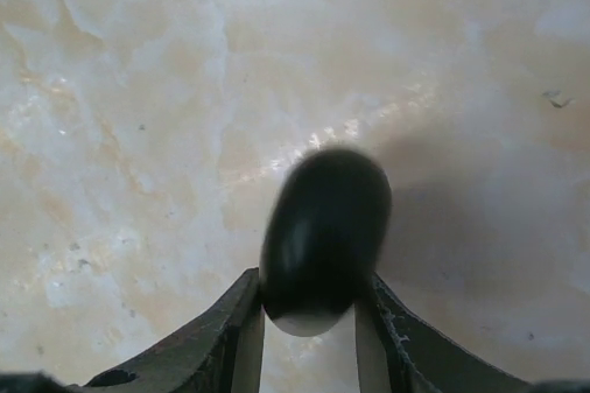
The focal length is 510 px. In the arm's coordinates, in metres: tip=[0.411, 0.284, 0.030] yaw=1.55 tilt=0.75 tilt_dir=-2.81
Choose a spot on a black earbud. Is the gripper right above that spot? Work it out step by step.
Black earbud: at (325, 233)
Where the gripper would land: (311, 278)
Offset right in the picture ≈ 0.011 m
Offset up in the picture ≈ 0.019 m
Picture right, in the arm's axes = (cos(yaw), sin(yaw)) = (cos(1.55), sin(1.55)) = (0.021, 1.000)
Picture up, in the arm's axes = (-sin(yaw), cos(yaw)) = (-1.000, 0.021)
Move = offset right · picture right + offset up · picture up = 0.011 · (0.021, 1.000) + 0.019 · (-1.000, 0.021) = (-0.019, 0.011) m
Target = tip + move = (0.411, 0.284) + (-0.019, 0.011) = (0.392, 0.295) m
Length of the move = √((-0.019)² + 0.011²) = 0.022 m
Lined up (within 0.02 m)? 0.022 ≥ 0.02, so no
